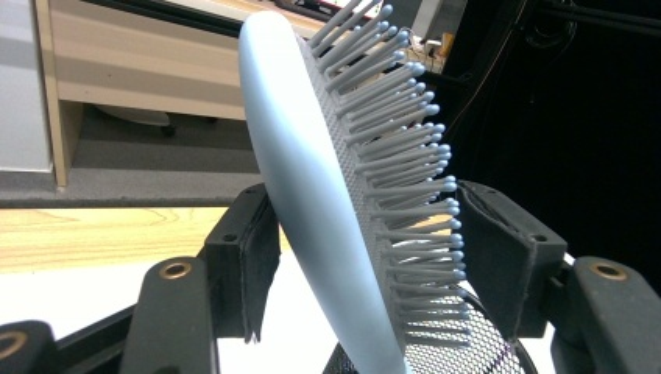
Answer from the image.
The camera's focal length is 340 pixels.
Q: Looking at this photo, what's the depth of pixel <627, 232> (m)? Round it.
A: 1.03
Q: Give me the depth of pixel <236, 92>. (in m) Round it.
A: 1.26
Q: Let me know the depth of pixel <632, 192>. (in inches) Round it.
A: 40
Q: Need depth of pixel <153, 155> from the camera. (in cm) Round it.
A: 150
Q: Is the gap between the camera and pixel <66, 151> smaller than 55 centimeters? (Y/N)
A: N
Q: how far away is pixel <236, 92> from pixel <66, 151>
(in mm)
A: 624
